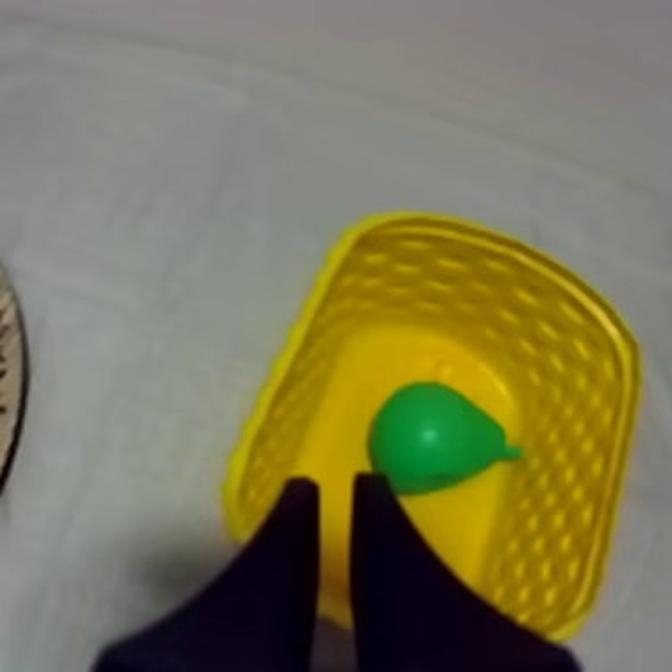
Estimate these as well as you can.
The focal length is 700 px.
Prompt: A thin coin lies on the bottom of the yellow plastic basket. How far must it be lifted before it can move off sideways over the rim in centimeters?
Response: 11 cm.

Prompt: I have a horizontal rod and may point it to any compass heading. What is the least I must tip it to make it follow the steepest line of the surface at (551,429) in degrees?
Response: 72 deg.

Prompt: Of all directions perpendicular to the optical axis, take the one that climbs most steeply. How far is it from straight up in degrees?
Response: 64 deg.

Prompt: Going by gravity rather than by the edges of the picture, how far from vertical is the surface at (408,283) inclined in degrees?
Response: 7 deg.

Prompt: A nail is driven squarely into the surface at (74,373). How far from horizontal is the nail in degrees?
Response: 90 deg.

